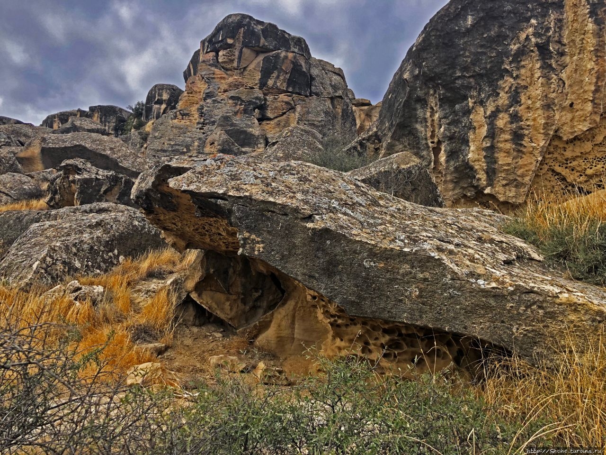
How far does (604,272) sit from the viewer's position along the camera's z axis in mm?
3375

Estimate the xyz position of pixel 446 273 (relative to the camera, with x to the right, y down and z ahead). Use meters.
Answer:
(1.11, 0.35, 3.05)

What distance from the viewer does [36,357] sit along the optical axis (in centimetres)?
311

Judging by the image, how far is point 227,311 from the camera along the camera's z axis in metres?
5.15

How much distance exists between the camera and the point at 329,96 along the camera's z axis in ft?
75.8

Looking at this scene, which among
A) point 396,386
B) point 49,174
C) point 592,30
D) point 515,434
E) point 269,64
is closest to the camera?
point 515,434

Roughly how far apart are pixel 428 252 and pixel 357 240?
0.57m

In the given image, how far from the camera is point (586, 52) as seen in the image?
6.07 metres

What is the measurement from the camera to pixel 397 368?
3354 mm

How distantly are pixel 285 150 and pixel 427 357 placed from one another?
8488 mm

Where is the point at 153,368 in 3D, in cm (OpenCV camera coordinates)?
(-134, 126, 352)

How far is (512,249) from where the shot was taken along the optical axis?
3.69m

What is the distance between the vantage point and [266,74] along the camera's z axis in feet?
73.7

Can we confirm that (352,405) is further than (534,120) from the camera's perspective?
No

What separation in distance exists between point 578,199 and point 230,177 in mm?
4155

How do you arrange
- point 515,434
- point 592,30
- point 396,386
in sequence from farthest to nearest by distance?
point 592,30, point 396,386, point 515,434

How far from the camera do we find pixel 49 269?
582cm

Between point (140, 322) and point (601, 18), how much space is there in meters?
7.93

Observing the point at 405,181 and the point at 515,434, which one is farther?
the point at 405,181

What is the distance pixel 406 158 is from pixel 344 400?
5.13 metres

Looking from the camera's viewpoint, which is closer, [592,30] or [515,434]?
[515,434]

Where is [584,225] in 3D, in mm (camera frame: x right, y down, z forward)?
(2737, -16, 3830)

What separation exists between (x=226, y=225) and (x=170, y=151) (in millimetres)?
18734
